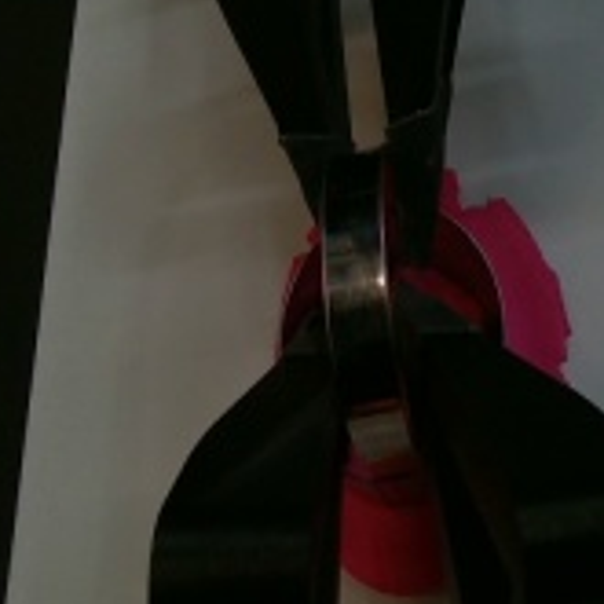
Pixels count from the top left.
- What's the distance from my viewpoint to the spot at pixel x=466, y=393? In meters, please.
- Approx. 0.10 m.
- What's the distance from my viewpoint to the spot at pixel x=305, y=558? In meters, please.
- Approx. 0.07 m.
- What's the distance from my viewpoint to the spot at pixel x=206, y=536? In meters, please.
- Approx. 0.07 m.
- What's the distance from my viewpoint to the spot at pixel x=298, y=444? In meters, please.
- Approx. 0.09 m.
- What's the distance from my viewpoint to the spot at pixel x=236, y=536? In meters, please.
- Approx. 0.07 m.
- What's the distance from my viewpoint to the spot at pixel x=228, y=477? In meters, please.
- Approx. 0.08 m.
